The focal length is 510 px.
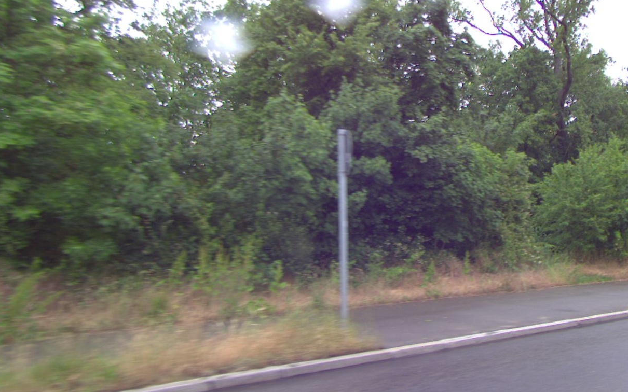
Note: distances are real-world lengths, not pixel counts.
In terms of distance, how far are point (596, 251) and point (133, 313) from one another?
16609mm

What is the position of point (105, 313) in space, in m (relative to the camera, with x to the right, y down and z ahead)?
(-3.63, 2.00, 9.41)

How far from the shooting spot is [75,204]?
33.7 ft

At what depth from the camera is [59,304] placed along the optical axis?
10199 millimetres

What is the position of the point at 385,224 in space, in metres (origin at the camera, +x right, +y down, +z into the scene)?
(2.12, 0.80, 14.83)

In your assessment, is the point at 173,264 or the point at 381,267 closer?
the point at 173,264

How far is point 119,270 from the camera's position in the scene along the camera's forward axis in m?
10.9

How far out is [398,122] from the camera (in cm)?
1360

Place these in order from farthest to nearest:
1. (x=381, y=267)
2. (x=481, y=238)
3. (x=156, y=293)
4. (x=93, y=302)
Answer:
(x=481, y=238) → (x=381, y=267) → (x=93, y=302) → (x=156, y=293)

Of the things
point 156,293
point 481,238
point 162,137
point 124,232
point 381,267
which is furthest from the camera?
point 481,238

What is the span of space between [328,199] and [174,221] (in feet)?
13.0

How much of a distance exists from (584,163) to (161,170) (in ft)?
46.6

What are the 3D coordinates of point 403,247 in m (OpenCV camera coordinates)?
(2.61, 1.44, 14.59)

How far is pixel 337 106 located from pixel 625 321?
315 inches

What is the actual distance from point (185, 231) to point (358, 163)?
4.43 m

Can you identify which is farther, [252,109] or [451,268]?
[252,109]

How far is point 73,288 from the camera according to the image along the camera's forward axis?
10.5 meters

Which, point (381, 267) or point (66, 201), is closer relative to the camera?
point (66, 201)

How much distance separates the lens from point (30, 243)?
11.2m

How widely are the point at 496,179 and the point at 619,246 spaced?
551 centimetres

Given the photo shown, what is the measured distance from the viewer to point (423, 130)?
513 inches

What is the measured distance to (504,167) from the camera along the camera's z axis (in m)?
15.3

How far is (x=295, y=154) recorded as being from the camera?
40.9 feet
